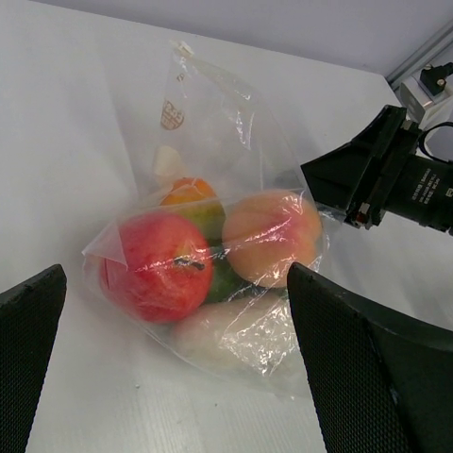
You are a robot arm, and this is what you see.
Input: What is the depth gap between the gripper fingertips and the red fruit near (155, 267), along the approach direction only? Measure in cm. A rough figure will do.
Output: About 6 cm.
